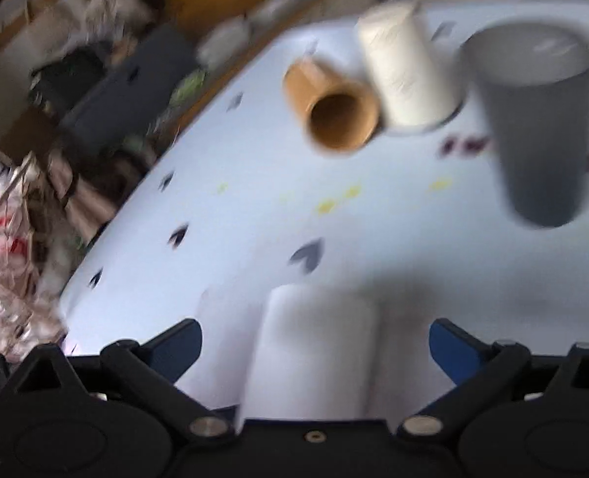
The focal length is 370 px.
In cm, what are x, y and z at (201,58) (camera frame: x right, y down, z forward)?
(-49.7, -93.7, 169.9)

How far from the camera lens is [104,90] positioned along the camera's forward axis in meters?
1.380

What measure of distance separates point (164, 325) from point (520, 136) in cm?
31.7

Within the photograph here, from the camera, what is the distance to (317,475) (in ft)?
0.152

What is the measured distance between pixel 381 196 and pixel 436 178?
0.150 feet

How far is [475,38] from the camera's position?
0.157m

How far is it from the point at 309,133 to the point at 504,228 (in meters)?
0.185

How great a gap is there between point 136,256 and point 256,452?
429 millimetres

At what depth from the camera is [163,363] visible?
0.105 m

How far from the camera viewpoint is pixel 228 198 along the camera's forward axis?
0.394 metres

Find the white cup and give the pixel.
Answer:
(315, 342)

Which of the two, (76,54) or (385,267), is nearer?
(385,267)

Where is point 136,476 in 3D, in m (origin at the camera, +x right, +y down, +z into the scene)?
(-0.024, 0.035, 0.042)

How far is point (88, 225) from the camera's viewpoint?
963 millimetres

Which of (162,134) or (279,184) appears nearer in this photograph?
(279,184)

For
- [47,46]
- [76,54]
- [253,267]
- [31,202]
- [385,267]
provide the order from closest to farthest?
1. [385,267]
2. [253,267]
3. [31,202]
4. [76,54]
5. [47,46]

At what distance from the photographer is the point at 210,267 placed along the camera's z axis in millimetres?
337

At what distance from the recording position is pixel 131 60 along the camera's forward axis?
4.715 feet
